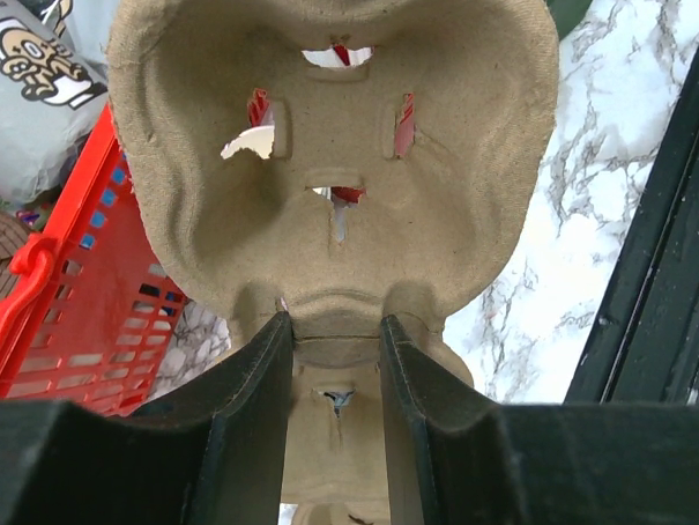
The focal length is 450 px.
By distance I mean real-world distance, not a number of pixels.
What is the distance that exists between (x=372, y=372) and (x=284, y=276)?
0.170 feet

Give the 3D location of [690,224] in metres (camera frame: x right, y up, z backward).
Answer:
(0.341, 0.038, -0.443)

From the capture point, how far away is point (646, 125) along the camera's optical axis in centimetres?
47.0

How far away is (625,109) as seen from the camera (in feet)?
1.56

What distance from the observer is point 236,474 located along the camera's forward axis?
0.07 meters

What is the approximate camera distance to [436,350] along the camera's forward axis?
151 mm

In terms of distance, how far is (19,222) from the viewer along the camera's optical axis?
27.8 cm

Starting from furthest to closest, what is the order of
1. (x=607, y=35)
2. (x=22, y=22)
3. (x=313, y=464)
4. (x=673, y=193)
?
(x=607, y=35), (x=673, y=193), (x=22, y=22), (x=313, y=464)

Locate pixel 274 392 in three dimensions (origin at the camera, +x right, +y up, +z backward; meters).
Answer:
(-0.018, -0.030, -0.106)

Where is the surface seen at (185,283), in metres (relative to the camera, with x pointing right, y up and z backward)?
(-0.047, -0.006, -0.131)

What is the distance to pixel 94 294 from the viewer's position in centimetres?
30.8

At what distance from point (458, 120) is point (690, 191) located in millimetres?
458

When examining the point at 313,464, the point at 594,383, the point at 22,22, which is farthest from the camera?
the point at 594,383

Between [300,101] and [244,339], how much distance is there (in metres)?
0.08

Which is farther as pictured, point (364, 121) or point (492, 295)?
point (492, 295)

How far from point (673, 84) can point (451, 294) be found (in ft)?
1.66

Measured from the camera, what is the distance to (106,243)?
30.2 centimetres

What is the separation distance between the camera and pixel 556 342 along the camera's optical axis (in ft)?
1.40

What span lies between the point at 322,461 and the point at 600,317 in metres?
0.36

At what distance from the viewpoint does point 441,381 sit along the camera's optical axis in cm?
8.9

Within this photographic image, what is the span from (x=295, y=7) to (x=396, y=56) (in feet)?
0.12

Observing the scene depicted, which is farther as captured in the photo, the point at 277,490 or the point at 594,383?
the point at 594,383
